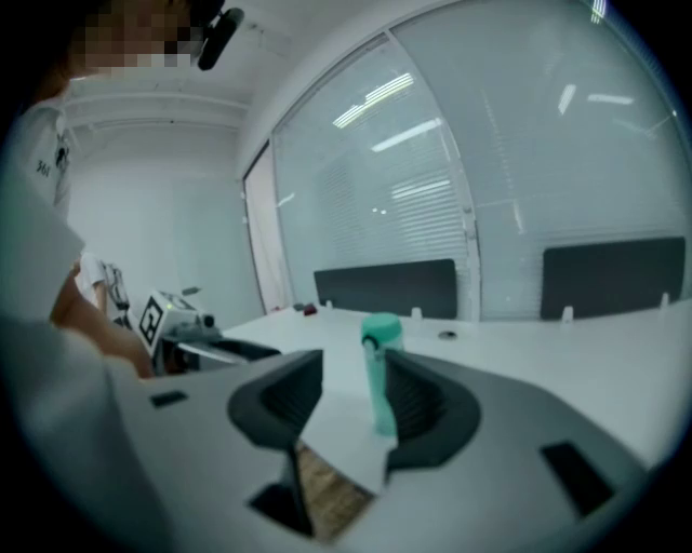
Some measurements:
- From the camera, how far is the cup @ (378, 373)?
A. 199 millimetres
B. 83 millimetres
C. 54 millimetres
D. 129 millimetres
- A
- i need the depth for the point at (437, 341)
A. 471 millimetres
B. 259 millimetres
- A
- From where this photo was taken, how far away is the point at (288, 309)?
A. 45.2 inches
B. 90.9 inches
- A
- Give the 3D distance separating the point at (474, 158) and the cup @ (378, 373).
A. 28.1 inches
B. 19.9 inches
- A
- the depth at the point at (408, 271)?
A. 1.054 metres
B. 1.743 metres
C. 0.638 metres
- C
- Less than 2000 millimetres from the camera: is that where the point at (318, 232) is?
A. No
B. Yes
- B
